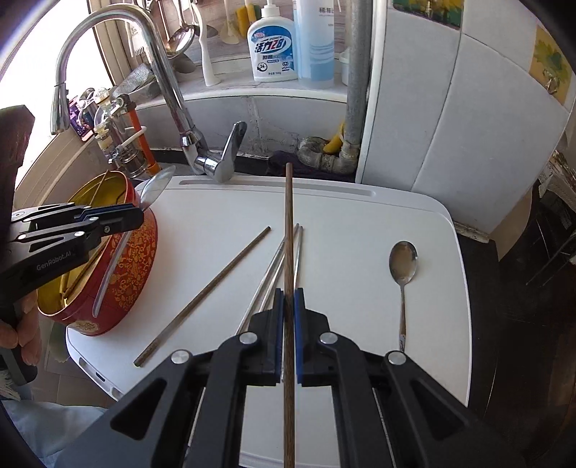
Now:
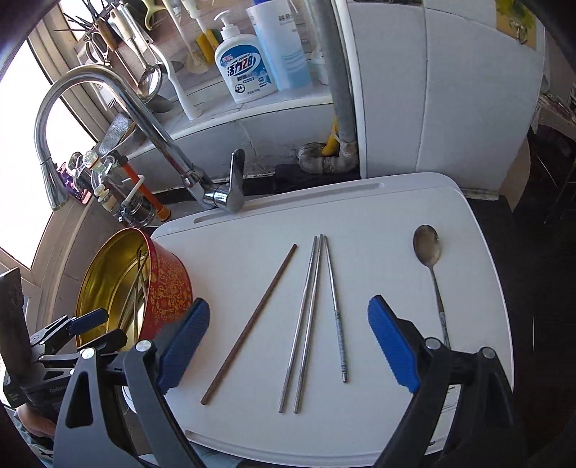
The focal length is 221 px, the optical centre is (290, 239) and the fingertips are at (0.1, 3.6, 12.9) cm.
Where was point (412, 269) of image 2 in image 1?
[381, 282]
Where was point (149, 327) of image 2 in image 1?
[102, 269]
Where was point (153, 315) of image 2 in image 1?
[110, 259]
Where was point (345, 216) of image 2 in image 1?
[327, 213]
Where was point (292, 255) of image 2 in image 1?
[264, 236]
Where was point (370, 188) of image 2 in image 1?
[361, 193]
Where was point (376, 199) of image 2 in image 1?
[364, 205]
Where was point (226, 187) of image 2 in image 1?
[219, 155]
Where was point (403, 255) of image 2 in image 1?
[376, 265]
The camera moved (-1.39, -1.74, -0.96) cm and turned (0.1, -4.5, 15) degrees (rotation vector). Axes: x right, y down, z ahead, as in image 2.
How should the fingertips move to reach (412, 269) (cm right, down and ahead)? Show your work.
In image 1: (381, 282)
Lens distortion: too large to triangulate
Depth ~ 23.3 cm
Right of the camera ~ 14.5 cm
Down from the camera ~ 3.6 cm
From the fingertips = (right, down, depth) - fingertips = (14.5, 3.6, 23.3) - (0.1, 3.6, 12.9) = (14.4, 0.0, 10.4) cm
Between the fingers? no
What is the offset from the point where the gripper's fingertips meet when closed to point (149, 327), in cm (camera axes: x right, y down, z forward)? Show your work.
In image 1: (102, 269)
Lens distortion: too large to triangulate
Depth ~ 20.3 cm
Right of the camera ~ -16.5 cm
Down from the camera ~ 10.2 cm
From the fingertips = (right, down, depth) - fingertips = (-16.5, 10.2, 20.3) - (0.1, 3.6, 12.9) = (-16.6, 6.6, 7.4) cm
Between the fingers? no
